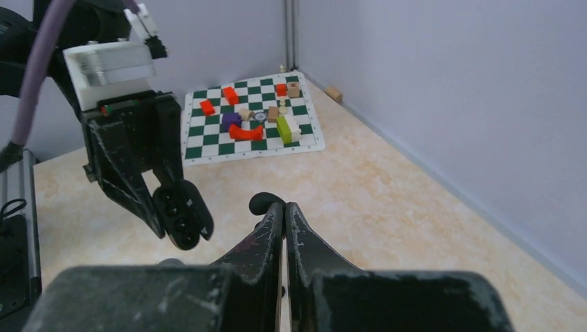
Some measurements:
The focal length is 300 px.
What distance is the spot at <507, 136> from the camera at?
It's roughly 48.3 cm from the lens.
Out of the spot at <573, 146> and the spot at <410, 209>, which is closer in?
Should be the spot at <573, 146>.
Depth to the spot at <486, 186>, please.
About 55.4 cm.
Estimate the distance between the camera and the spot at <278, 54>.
Looks like 91.8 cm.
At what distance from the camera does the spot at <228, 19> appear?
Close to 76.3 cm.
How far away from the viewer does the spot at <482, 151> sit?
53.2 cm.
